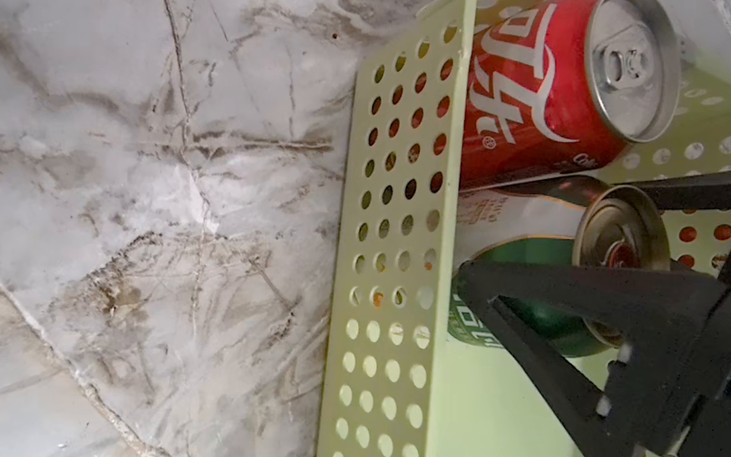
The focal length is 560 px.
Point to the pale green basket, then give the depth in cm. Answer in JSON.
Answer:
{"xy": [376, 361], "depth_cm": 25.3}

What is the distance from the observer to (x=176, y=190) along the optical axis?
248mm

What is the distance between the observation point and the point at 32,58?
8.31 inches

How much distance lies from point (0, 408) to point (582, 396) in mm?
215

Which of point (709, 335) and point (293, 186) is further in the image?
point (293, 186)

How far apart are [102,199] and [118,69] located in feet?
0.181

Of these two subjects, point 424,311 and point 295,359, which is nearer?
point 424,311

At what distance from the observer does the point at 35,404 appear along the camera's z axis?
0.202m

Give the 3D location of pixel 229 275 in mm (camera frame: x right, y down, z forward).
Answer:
(-64, 21, 262)

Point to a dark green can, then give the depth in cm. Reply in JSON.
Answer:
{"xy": [540, 253], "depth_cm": 23.3}

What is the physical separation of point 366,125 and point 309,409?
0.135m

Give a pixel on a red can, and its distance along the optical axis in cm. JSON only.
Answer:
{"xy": [542, 87], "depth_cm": 23.4}

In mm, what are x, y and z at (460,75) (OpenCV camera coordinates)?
(32, -54, 244)

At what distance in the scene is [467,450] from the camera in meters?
0.346

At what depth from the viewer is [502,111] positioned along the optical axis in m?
0.245

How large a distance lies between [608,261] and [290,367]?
0.449 ft

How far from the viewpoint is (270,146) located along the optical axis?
0.921ft

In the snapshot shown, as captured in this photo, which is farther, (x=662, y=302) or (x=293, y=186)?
(x=293, y=186)

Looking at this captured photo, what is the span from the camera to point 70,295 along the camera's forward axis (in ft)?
0.702

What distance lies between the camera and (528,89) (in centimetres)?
23.7
